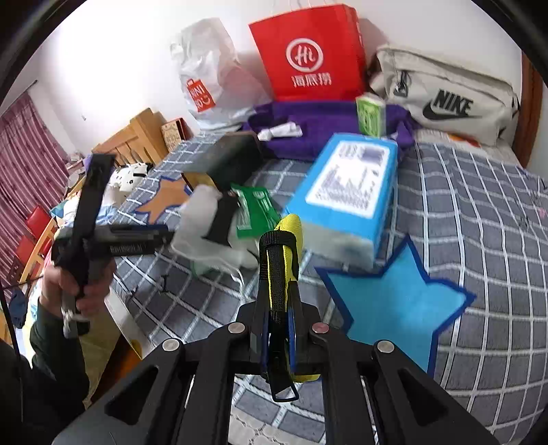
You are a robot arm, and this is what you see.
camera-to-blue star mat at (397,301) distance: 0.162 metres.
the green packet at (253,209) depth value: 0.244 metres.
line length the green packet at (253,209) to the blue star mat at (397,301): 0.183 metres.
